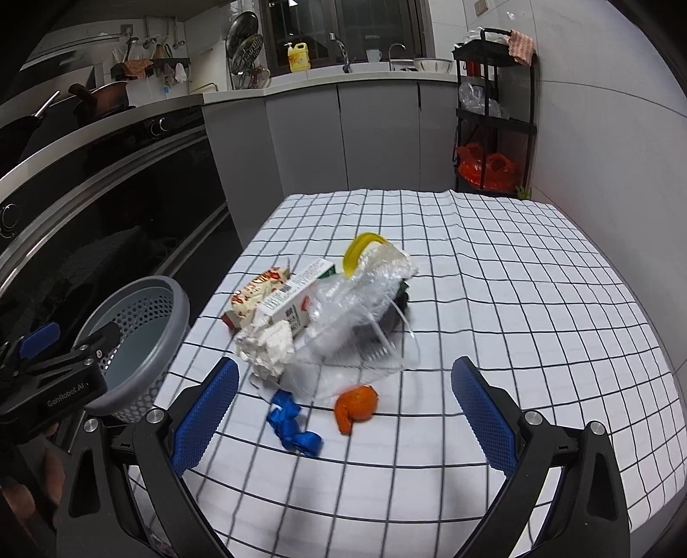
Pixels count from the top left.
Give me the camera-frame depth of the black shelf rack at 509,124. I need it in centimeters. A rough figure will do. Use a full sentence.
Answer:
Seen from the camera, the black shelf rack at 509,124 lies at a depth of 61 cm.
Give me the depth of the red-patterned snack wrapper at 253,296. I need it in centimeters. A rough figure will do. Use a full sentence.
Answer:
Seen from the camera, the red-patterned snack wrapper at 253,296 lies at a depth of 31 cm.
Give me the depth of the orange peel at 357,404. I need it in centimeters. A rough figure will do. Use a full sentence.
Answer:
Seen from the camera, the orange peel at 357,404 lies at a depth of 20 cm.
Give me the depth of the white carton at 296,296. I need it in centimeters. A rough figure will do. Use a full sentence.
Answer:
Seen from the camera, the white carton at 296,296 lies at a depth of 27 cm.
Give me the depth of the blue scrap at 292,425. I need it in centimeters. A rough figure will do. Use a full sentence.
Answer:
Seen from the camera, the blue scrap at 292,425 lies at a depth of 19 cm.
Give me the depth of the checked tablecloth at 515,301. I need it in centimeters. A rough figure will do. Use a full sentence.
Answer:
Seen from the camera, the checked tablecloth at 515,301 lies at a depth of 29 cm.
